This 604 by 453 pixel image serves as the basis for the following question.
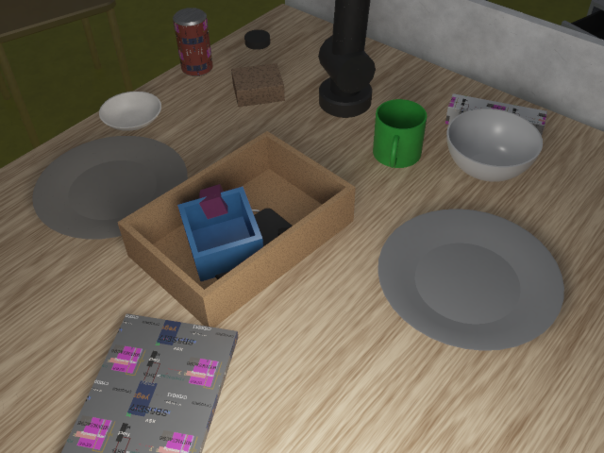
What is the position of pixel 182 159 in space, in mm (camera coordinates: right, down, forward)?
(-209, -116, 1155)

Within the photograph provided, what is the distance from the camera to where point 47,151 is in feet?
3.946

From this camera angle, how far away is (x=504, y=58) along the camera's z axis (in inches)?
50.76

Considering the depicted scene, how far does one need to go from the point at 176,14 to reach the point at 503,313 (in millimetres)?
841

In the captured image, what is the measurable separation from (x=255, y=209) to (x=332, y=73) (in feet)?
1.015

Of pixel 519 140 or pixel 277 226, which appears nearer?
pixel 277 226

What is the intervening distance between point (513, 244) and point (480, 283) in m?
0.092

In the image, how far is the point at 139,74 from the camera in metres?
2.718

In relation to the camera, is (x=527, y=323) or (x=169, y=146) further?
(x=169, y=146)

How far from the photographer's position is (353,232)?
1.051m

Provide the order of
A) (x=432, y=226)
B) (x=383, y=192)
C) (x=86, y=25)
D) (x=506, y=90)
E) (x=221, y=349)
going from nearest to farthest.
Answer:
1. (x=221, y=349)
2. (x=432, y=226)
3. (x=383, y=192)
4. (x=506, y=90)
5. (x=86, y=25)

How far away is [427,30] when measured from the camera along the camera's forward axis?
137.0 centimetres

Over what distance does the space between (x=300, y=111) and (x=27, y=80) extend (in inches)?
72.79

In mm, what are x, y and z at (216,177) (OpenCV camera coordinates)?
(-138, -79, 1065)

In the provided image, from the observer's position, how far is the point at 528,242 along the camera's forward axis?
1.005 metres

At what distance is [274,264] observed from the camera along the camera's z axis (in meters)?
0.958

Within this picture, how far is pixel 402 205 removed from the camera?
109.2 cm
